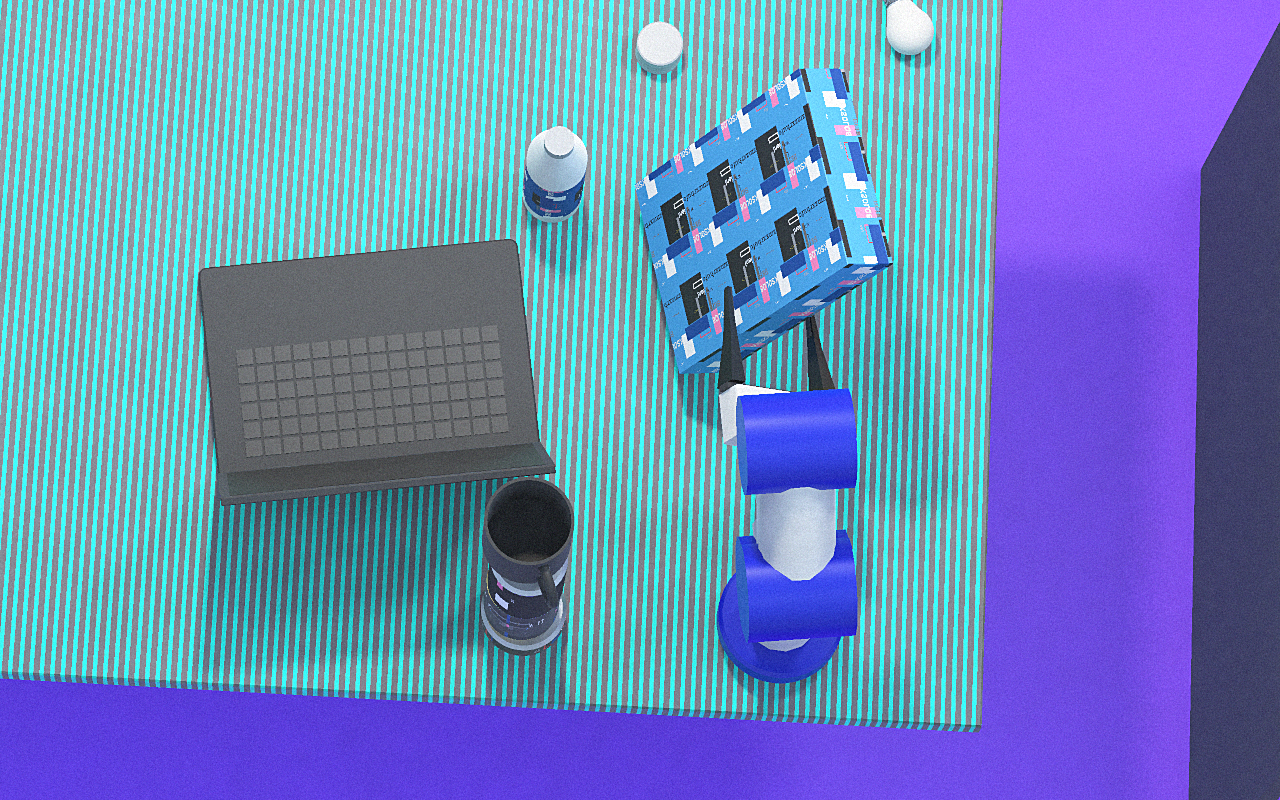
Operator: distance camera the box near (764,219)
(in cm) A rough figure will do.
Robot: 522 cm.
Operator: Tell me how far into the scene the cylinder near (659,47) sits, measured from the camera. (in cm) A rough figure will do.
Robot: 545 cm.
Operator: Estimate how far from the lens the surface at (1255,163) is. (in cm) A rough figure will do.
Robot: 584 cm.
Operator: What's the range from the camera to the laptop near (370,372) (cm)? A rough figure will do.
Robot: 537 cm.
Operator: So how far away from us is the mug near (529,533) in this picture (cm)? A rough figure will do.
Robot: 508 cm.
